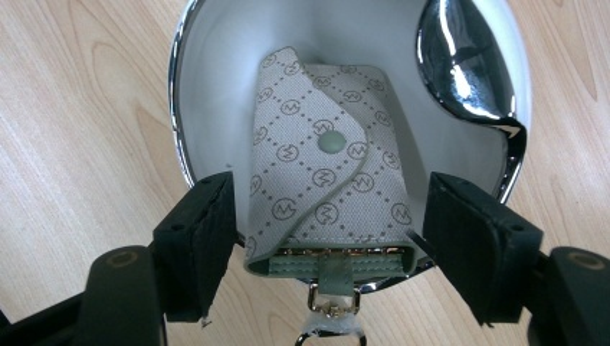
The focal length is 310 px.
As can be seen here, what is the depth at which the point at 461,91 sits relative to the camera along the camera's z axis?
84 millimetres

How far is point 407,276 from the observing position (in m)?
0.103

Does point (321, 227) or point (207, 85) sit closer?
point (321, 227)

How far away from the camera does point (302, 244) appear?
10.7 cm

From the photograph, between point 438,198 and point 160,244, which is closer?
point 160,244

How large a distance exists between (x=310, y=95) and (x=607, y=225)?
0.258 metres

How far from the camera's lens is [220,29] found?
12.4cm

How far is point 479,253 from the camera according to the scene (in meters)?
0.071

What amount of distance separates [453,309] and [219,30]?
231 millimetres

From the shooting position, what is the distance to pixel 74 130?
0.592ft

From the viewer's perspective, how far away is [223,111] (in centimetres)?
14.3

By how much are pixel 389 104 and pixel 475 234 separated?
87mm

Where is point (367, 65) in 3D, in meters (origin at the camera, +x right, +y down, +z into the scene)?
(0.032, -0.054, 0.157)

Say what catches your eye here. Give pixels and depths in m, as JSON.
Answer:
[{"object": "pouch", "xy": [327, 195], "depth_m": 0.097}]

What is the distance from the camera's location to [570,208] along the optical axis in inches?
9.02

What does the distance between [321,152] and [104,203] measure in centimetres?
15.0

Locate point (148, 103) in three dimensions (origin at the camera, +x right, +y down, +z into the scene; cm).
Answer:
(-9.2, -4.1, 18.5)

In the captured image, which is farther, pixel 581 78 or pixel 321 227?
pixel 581 78
